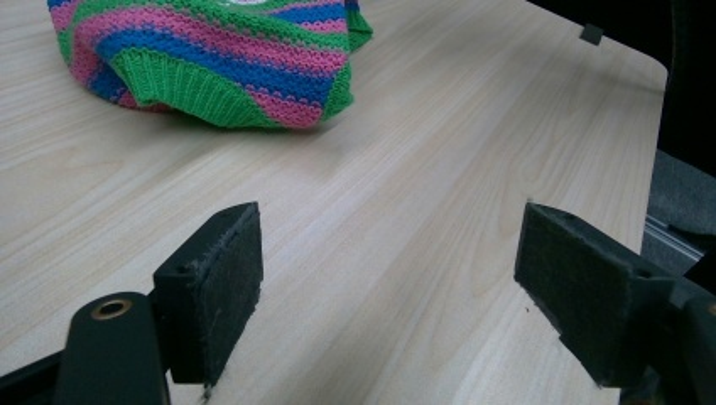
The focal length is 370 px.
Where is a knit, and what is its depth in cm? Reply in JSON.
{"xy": [220, 64], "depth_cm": 17.7}
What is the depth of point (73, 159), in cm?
17.0
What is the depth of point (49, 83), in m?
0.196
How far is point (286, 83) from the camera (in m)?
0.181
